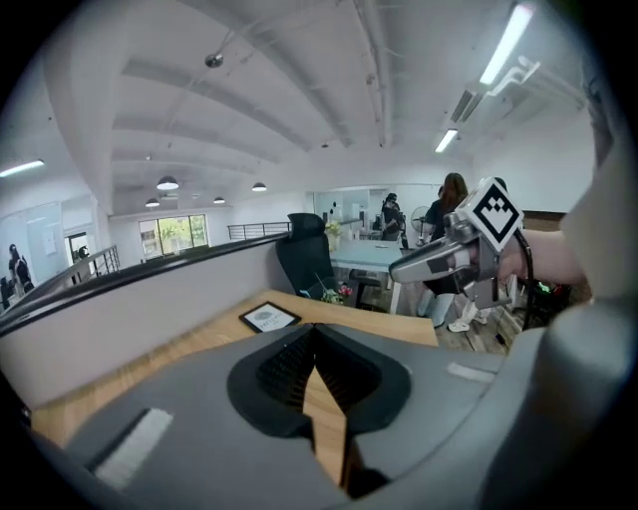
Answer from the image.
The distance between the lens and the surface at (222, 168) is 4.65 metres.
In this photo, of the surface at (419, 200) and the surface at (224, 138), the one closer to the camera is the surface at (224, 138).
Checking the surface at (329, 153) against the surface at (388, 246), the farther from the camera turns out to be the surface at (329, 153).
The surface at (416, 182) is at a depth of 4.03 metres.
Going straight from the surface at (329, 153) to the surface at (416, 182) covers 3.12 metres.
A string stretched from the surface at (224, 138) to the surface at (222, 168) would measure 1.50 metres.
